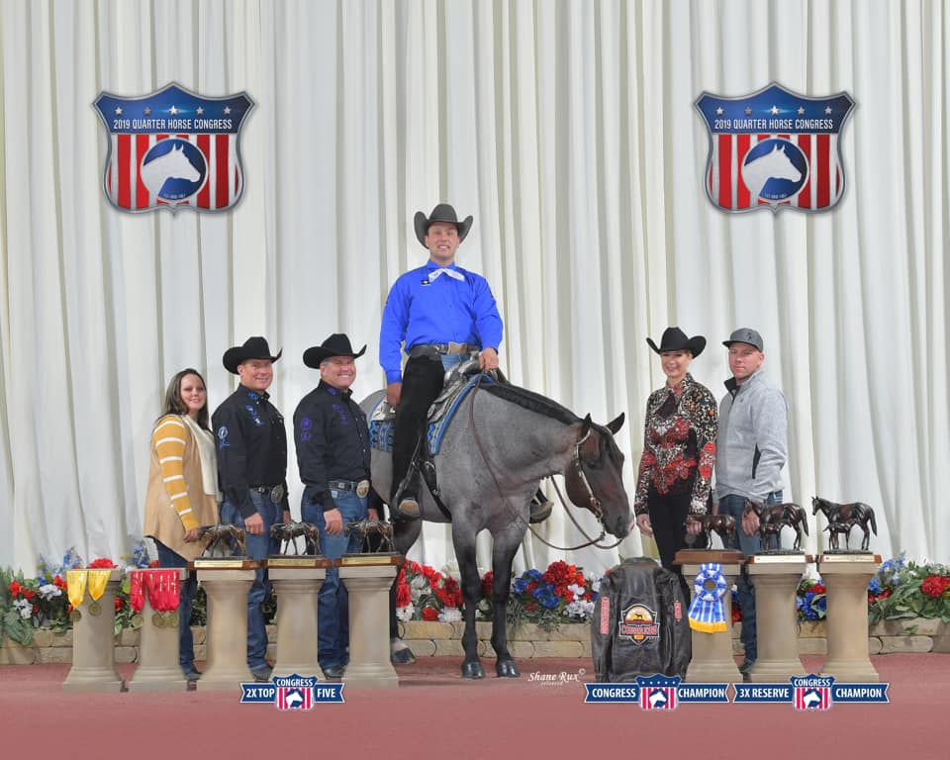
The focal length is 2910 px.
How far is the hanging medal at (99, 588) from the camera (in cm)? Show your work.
Endpoints: (98, 569), (98, 603)
True size ≈ 16.5 cm
Size in pixels = 603 - 569 = 34 px
Distance = focal length * true size / size in pixels = 2910 * 16.5 / 34 = 1412.2 cm
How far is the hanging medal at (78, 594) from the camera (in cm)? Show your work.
Endpoints: (72, 569), (72, 620)
True size ≈ 24.3 cm
Size in pixels = 620 - 569 = 51 px
Distance = focal length * true size / size in pixels = 2910 * 24.3 / 51 = 1386.5 cm
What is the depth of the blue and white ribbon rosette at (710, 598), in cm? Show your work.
Endpoints: (708, 563), (707, 633)
True size ≈ 31.1 cm
Size in pixels = sqrt((708 - 707)^2 + (633 - 563)^2) = 70 px
Distance = focal length * true size / size in pixels = 2910 * 31.1 / 70 = 1292.9 cm
